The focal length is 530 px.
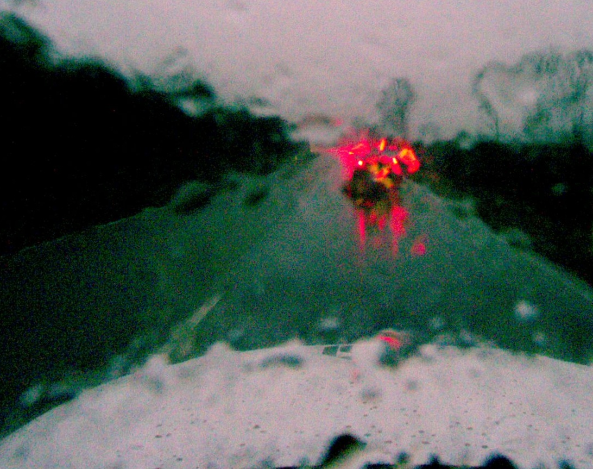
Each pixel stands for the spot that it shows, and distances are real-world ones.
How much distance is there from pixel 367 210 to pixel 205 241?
853 centimetres

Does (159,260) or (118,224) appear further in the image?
(118,224)

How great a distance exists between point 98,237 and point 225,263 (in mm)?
3456

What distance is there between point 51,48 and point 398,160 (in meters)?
12.1

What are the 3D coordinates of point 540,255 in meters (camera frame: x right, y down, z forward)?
(3.58, 0.30, 7.51)

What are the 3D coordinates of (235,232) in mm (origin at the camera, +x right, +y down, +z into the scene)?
(-1067, -71, 9934)

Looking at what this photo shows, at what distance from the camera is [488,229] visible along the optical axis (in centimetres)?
932

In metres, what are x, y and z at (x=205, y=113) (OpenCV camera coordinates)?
(-6.15, -8.25, 36.40)

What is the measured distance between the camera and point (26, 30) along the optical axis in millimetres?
19378

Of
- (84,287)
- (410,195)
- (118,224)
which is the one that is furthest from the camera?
(410,195)

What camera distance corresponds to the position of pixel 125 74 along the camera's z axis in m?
24.8

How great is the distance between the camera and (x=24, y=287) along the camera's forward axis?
21.7ft

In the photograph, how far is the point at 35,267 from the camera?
7652 millimetres

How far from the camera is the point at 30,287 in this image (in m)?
6.64

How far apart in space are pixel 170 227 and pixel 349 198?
7190mm

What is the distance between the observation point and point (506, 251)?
7.61 meters

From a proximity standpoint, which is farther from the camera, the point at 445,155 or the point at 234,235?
the point at 445,155

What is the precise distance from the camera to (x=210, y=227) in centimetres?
1066

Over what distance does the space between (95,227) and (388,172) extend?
8.83m

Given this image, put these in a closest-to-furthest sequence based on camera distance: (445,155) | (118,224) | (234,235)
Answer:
(234,235) < (118,224) < (445,155)

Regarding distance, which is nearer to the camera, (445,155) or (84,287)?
(84,287)

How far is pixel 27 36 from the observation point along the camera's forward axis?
58.2 feet

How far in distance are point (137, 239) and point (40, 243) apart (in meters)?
1.57
